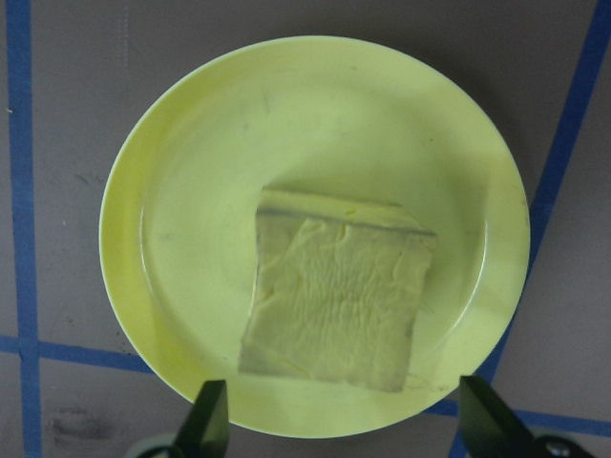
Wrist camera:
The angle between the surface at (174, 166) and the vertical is 76°.
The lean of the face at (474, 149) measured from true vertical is 50°.
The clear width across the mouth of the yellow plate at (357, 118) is 17.8 cm.
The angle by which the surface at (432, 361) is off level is 32°.
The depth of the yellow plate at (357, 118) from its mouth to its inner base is 1.7 cm.
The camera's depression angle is 72°.
